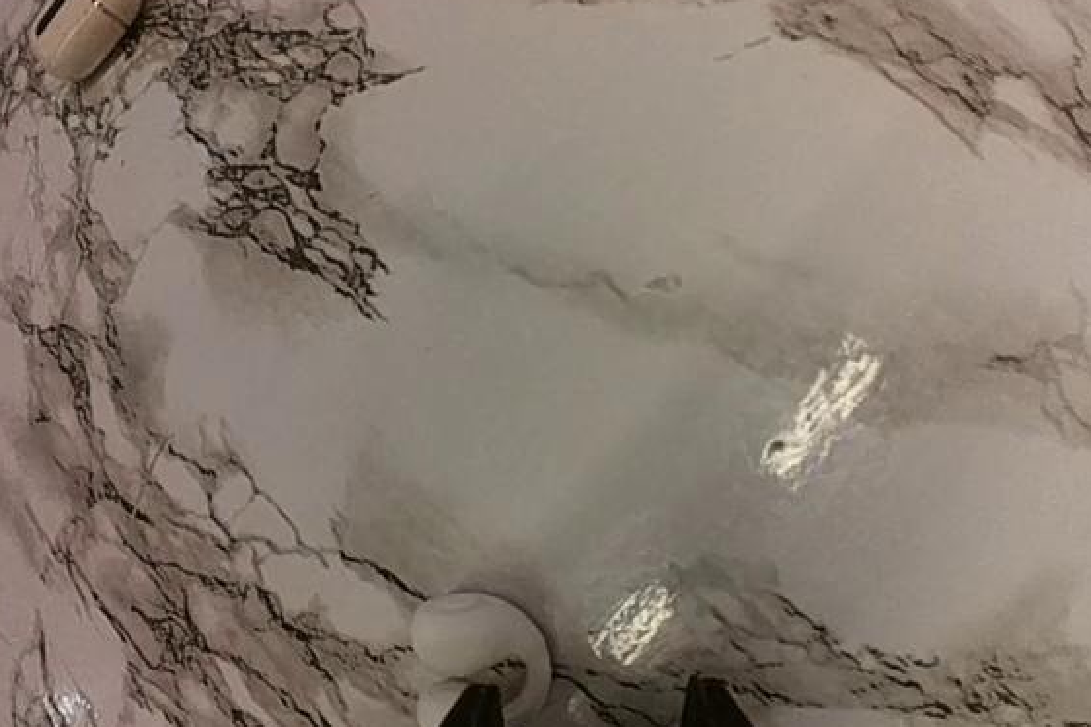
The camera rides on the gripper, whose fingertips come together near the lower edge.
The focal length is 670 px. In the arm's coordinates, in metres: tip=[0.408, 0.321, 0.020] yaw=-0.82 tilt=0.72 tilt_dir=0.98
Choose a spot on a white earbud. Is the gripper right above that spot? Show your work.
White earbud: pixel (462, 632)
Going straight down, the gripper lands at: (605, 700)
Error right in the picture ≈ -0.020 m
Error up in the picture ≈ 0.012 m
Picture right, in the arm's axes = (cos(yaw), sin(yaw)) = (cos(-0.82), sin(-0.82)) = (0.682, -0.731)
Picture up, in the arm's axes = (-sin(yaw), cos(yaw)) = (0.731, 0.682)
Move = error right × picture right + error up × picture up = -0.020 × (0.682, -0.731) + 0.012 × (0.731, 0.682) = (-0.005, 0.023) m
Target = tip + move = (0.408, 0.321) + (-0.005, 0.023) = (0.403, 0.344) m
Distance to move = √((-0.005)² + 0.023²) = 0.024 m
Lined up (within 0.02 m)? 0.024 ≥ 0.02, so no
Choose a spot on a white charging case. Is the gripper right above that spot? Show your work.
White charging case: pixel (90, 6)
Going straight down, the gripper lands at: (605, 700)
Error right in the picture ≈ -0.162 m
Error up in the picture ≈ 0.184 m
Picture right, in the arm's axes = (cos(yaw), sin(yaw)) = (cos(-0.82), sin(-0.82)) = (0.682, -0.731)
Picture up, in the arm's axes = (-sin(yaw), cos(yaw)) = (0.731, 0.682)
Move = error right × picture right + error up × picture up = -0.162 × (0.682, -0.731) + 0.184 × (0.731, 0.682) = (0.024, 0.244) m
Target = tip + move = (0.408, 0.321) + (0.024, 0.244) = (0.432, 0.565) m
Distance to move = √(0.024² + 0.244²) = 0.245 m
Lined up (within 0.02 m)? 0.245 ≥ 0.02, so no
